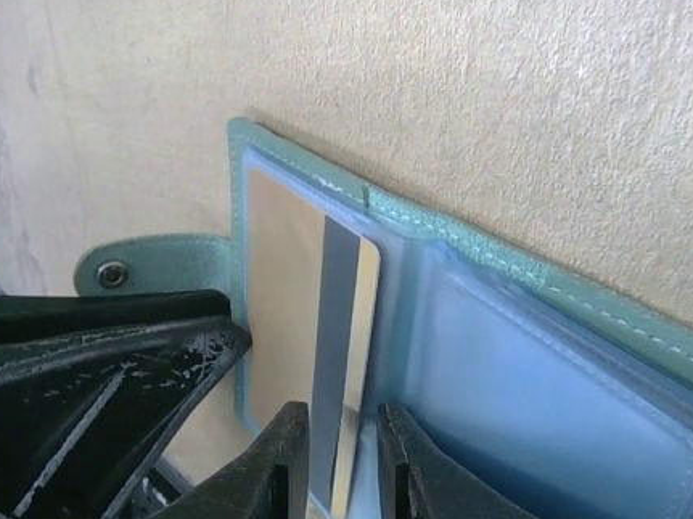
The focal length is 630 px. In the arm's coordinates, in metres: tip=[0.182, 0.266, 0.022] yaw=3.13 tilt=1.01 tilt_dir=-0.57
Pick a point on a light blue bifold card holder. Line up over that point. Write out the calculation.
Light blue bifold card holder: at (586, 404)
Going straight down, the gripper lands at: (360, 407)
Offset right in the picture ≈ 0.056 m
Offset up in the picture ≈ 0.026 m
Picture right, in the arm's axes = (cos(yaw), sin(yaw)) = (cos(3.13), sin(3.13)) = (-1.000, 0.012)
Picture up, in the arm's axes = (-sin(yaw), cos(yaw)) = (-0.012, -1.000)
Move = offset right * picture right + offset up * picture up = 0.056 * (-1.000, 0.012) + 0.026 * (-0.012, -1.000) = (-0.056, -0.025) m
Goal = tip + move = (0.182, 0.266) + (-0.056, -0.025) = (0.126, 0.241) m
Distance to move = sqrt((-0.056)^2 + (-0.025)^2) = 0.061 m
Lined up before the move (within 0.02 m)? 0.061 >= 0.02, so no
